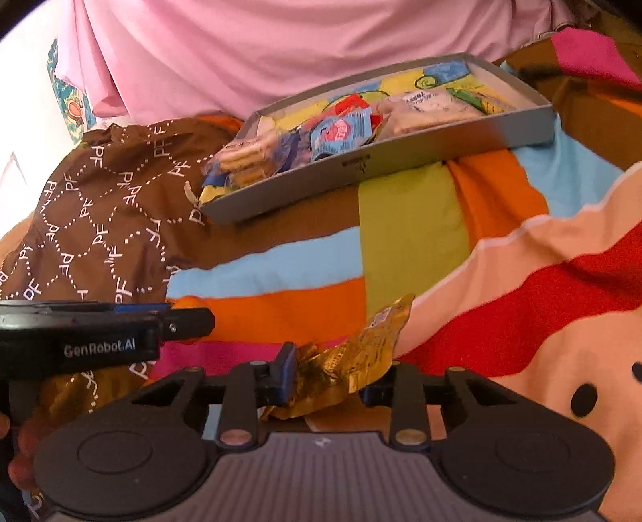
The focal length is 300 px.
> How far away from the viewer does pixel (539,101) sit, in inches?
Roughly 7 inches from the viewpoint.
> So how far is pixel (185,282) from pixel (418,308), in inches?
Looks like 9 inches.
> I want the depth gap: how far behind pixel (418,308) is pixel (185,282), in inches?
It's 4 inches deeper.
